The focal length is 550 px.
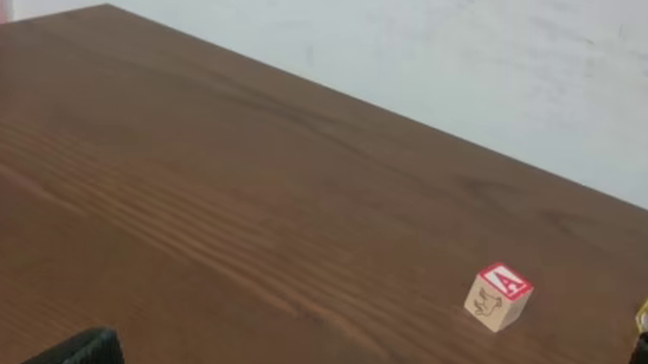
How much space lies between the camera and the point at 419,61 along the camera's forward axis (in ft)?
2.114

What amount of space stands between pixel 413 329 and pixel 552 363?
0.313ft

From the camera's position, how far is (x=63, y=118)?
1.576ft

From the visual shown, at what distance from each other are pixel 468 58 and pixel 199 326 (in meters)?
0.443

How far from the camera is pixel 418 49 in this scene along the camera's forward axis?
639 mm

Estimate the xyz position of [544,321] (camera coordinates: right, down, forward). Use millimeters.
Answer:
(158, 100, 383)

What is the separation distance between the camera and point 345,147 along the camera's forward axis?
21.37 inches

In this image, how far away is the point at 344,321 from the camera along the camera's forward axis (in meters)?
0.347

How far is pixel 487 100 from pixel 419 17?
4.90 inches

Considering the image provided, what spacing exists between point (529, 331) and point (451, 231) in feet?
0.360

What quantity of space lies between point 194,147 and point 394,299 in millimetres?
224

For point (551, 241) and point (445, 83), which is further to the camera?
point (445, 83)

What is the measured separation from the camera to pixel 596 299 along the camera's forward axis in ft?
1.365

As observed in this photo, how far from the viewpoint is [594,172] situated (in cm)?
60.9

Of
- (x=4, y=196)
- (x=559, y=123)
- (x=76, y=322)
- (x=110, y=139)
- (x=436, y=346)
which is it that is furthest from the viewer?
(x=559, y=123)

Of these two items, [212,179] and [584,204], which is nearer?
[212,179]

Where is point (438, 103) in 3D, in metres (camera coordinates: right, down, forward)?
(0.140, -0.095, 0.655)

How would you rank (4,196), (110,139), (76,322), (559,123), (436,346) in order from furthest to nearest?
(559,123) → (110,139) → (4,196) → (436,346) → (76,322)

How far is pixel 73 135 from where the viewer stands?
1.512 ft

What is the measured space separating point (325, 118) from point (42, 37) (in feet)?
1.036

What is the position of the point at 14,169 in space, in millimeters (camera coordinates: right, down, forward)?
(-221, -9, 410)

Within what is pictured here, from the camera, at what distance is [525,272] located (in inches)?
16.85
